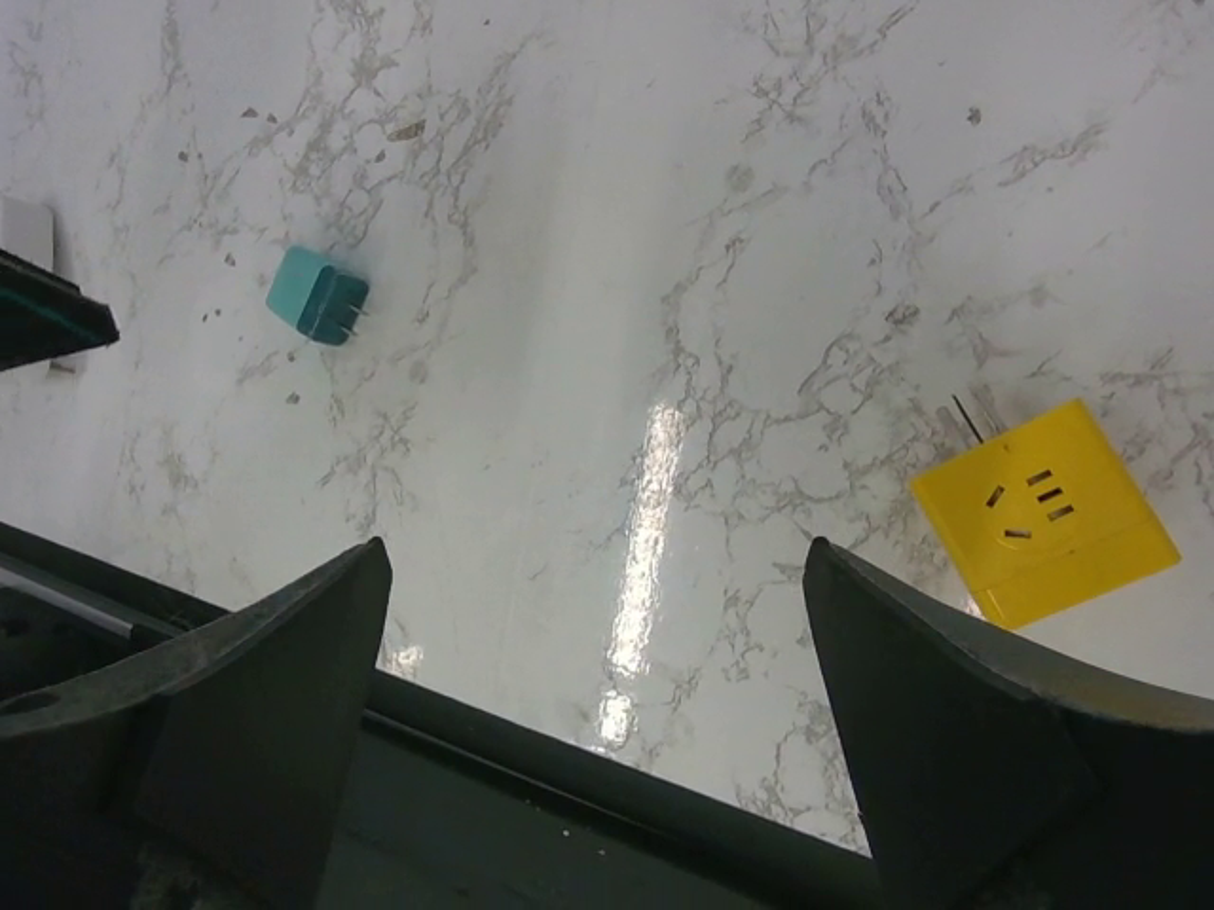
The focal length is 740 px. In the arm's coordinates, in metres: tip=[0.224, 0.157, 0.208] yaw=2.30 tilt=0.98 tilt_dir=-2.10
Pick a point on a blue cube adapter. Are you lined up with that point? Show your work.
Blue cube adapter: at (317, 298)
Spot straight below the gripper: (781, 520)
Offset right in the image ≈ -0.240 m
Offset up in the image ≈ 0.118 m
Image right, in the arm's axes = (cos(yaw), sin(yaw)) = (cos(2.30), sin(2.30)) = (-0.666, 0.746)
Image up, in the arm's axes = (-sin(yaw), cos(yaw)) = (-0.746, -0.666)
Move = offset right × image right + offset up × image up = -0.240 × (-0.666, 0.746) + 0.118 × (-0.746, -0.666) = (0.072, -0.258) m
Target = tip + move = (0.224, 0.157) + (0.072, -0.258) = (0.296, -0.101) m
Distance to move = √(0.072² + (-0.258)²) = 0.268 m
Lined up (within 0.02 m)? 0.268 ≥ 0.02, so no
